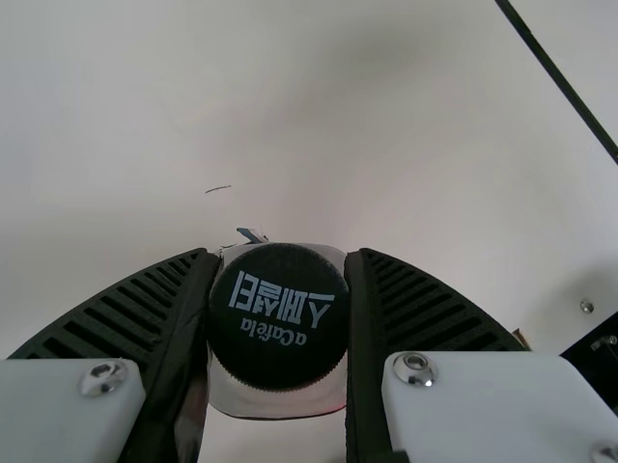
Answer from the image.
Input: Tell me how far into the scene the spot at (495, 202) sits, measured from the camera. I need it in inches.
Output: 15.0 inches.
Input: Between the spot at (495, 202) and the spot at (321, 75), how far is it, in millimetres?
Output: 221 millimetres.
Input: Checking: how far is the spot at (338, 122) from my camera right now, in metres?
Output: 0.377 metres.
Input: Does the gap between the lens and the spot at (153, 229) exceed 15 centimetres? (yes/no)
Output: Yes.
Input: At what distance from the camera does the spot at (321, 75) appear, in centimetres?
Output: 38.9 centimetres.
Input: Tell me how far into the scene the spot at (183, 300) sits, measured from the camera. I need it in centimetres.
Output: 9.7 centimetres.
